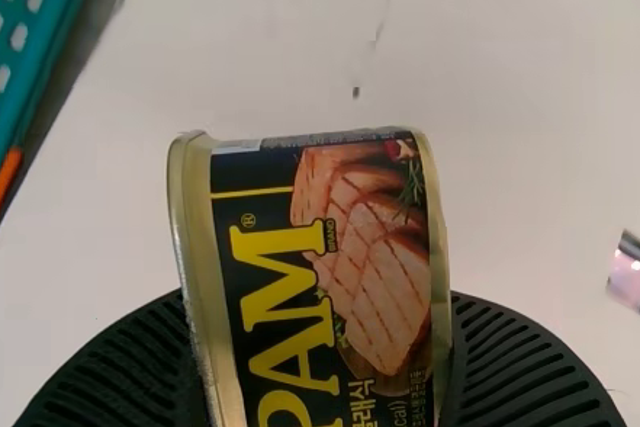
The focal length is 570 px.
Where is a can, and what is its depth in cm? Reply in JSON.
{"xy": [309, 238], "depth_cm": 10.2}
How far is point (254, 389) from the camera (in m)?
0.105
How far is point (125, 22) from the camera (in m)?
0.281
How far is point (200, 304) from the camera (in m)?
0.101
